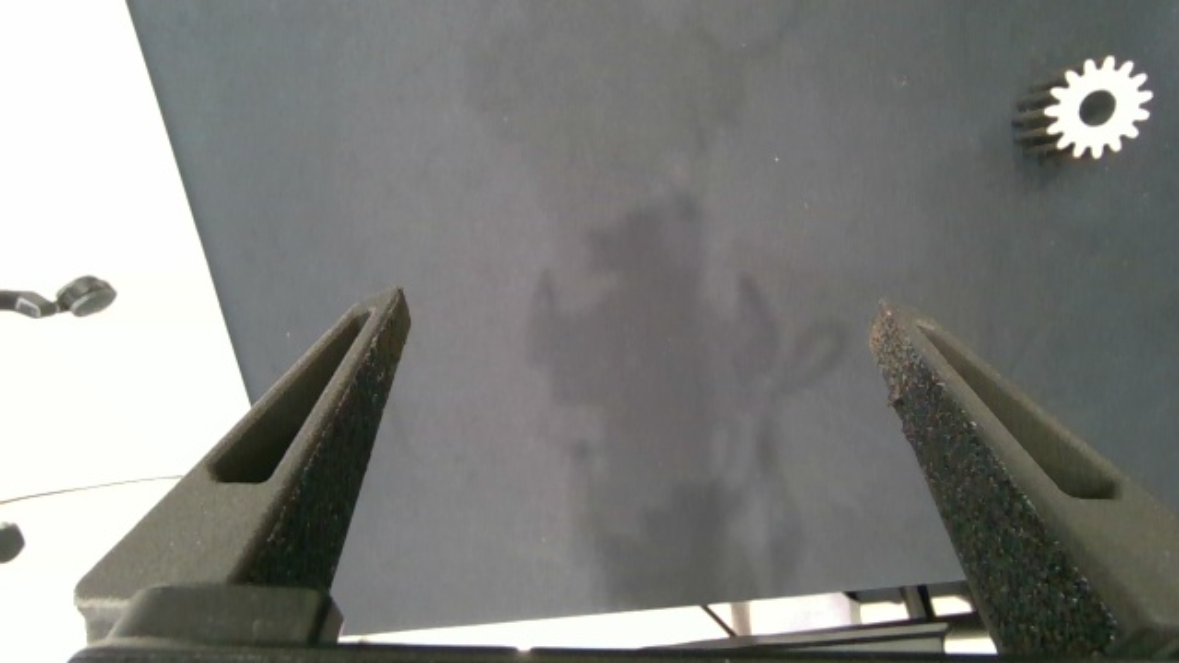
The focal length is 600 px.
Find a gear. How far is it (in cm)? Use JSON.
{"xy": [1078, 113], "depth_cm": 27.1}
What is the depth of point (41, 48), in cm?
32.5
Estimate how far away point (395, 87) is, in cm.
31.1
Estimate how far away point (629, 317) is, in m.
0.326
